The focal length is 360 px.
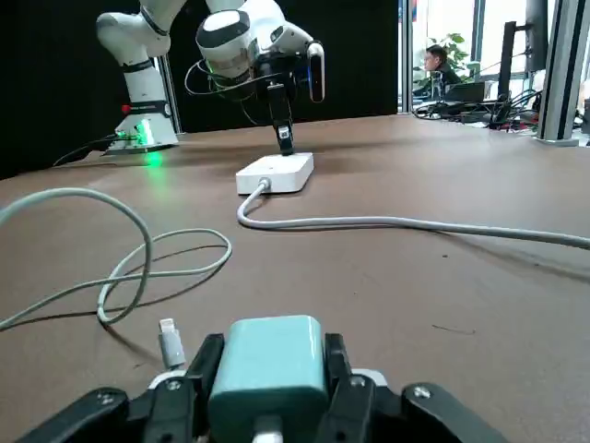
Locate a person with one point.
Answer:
[435,62]

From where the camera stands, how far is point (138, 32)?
101.7cm

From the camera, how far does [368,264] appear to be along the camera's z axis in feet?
0.841

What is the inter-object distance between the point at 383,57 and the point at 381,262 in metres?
1.659

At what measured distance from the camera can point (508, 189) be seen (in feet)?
1.304

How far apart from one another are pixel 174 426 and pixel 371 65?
5.969 feet

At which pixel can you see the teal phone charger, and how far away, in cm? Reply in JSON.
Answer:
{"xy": [270, 364], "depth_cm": 12.2}

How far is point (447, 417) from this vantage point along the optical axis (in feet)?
0.294

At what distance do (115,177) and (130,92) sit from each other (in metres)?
0.544

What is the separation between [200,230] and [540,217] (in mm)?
312

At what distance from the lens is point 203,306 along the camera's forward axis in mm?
221

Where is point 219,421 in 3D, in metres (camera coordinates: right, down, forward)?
(-0.024, 0.064, 0.114)

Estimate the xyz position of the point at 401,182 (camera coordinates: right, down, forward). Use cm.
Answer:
(14.0, -5.4, 47.4)

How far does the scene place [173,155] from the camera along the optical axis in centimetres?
97.3

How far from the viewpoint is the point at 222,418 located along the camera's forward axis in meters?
0.113

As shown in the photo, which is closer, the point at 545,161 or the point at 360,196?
the point at 360,196

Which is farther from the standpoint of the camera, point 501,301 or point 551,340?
point 501,301

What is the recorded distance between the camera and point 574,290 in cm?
20.2

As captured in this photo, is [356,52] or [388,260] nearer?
[388,260]
